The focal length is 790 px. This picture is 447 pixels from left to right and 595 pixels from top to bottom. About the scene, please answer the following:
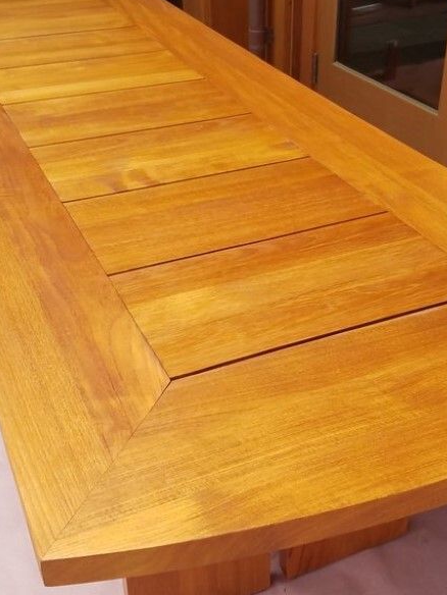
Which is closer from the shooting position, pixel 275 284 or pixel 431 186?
pixel 275 284

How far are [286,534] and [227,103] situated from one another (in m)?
1.11

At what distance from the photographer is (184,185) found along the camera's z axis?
129 cm

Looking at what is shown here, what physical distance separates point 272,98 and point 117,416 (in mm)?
1015

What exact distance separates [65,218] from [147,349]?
0.38 metres

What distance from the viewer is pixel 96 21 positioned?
2166mm

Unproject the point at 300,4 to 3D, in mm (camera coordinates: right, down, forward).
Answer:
(328, -1248, 3347)

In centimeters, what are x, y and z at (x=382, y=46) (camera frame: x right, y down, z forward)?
(62, -98, 305)

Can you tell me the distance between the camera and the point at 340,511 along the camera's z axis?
0.71 m

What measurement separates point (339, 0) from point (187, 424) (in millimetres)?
2735

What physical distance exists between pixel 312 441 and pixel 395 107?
2.41 meters

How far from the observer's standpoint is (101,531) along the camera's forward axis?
700 millimetres

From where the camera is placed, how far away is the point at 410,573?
145 cm

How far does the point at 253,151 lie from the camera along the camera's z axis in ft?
4.64

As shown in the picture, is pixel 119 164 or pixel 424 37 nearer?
pixel 119 164

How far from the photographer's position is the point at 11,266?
1090mm

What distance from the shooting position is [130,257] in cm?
110

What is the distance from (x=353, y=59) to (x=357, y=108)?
0.67 ft

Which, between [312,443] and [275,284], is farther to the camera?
[275,284]

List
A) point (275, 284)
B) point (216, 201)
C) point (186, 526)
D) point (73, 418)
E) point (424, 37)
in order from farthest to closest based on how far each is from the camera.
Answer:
point (424, 37)
point (216, 201)
point (275, 284)
point (73, 418)
point (186, 526)

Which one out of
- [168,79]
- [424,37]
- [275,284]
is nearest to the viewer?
[275,284]

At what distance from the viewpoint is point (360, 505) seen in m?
0.71

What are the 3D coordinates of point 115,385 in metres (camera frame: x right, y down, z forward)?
(-0.12, 0.10, 0.86)
